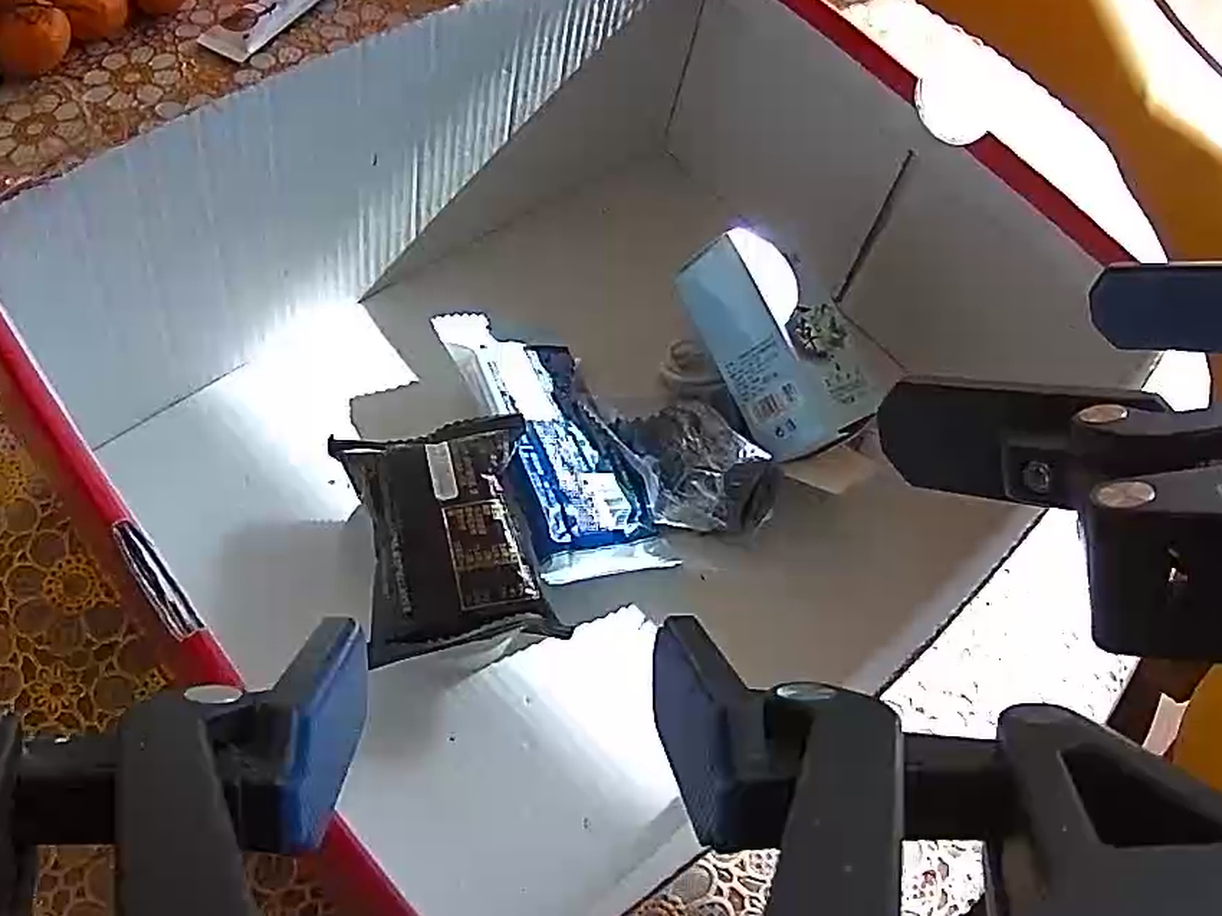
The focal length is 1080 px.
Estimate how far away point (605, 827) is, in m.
0.278
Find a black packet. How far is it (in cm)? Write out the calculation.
Position in the image: (452, 541)
Endpoints: (429, 433), (469, 642)
Apparent size = √((469 - 429)² + (642 - 433)²) = 213 px
True size ≈ 5.9 cm
Depth = focal length · true size / apparent size = 1080 · 5.9 / 213 = 29.9 cm
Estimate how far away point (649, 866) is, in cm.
26.7
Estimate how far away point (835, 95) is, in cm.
34.9
